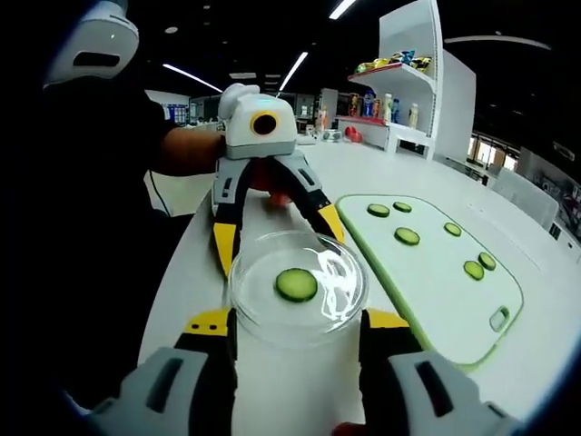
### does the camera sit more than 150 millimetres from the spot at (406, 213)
Yes

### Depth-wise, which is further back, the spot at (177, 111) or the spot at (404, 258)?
spot at (177, 111)

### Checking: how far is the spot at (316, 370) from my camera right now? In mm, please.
88

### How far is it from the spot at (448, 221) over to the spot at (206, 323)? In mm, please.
345

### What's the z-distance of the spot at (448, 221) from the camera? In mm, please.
252

